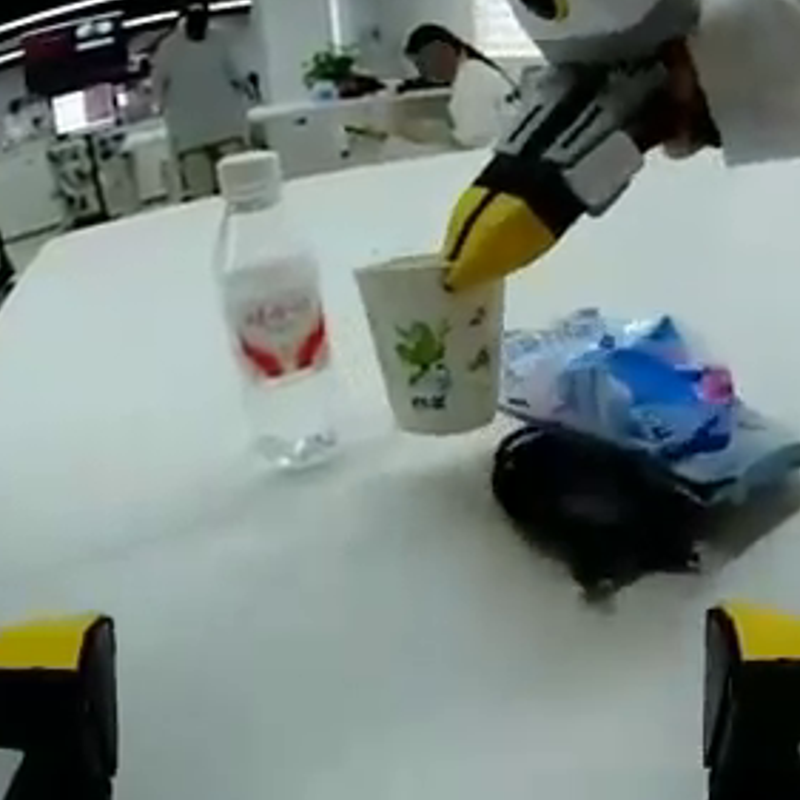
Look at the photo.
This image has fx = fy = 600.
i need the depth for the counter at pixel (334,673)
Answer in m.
0.226 m.
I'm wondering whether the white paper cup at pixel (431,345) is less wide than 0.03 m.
No.
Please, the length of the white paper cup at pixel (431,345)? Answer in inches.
3.6 in.
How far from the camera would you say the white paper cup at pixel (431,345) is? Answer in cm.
28.2 cm.
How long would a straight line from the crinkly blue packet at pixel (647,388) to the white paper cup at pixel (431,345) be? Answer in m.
0.139 m.
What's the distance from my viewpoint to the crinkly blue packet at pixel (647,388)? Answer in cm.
33.0 cm.
